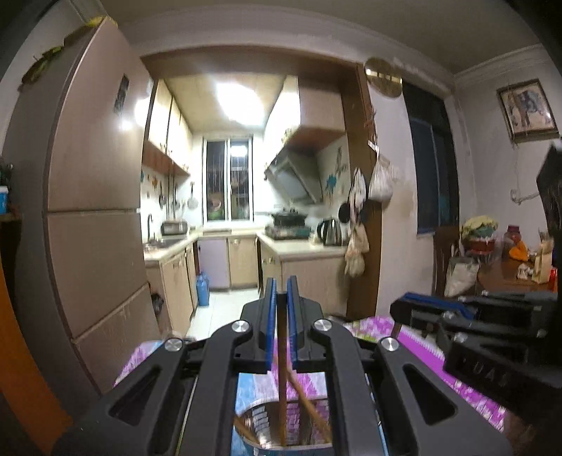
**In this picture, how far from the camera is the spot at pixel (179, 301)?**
158.6 centimetres.

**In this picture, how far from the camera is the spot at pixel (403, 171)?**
125.9 centimetres.

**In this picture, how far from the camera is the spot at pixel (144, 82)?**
67.7 centimetres.

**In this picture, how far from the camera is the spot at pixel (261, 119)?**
266.7 centimetres.

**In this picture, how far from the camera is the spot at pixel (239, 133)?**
311.4 centimetres.

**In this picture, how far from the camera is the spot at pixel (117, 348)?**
51.3 centimetres.

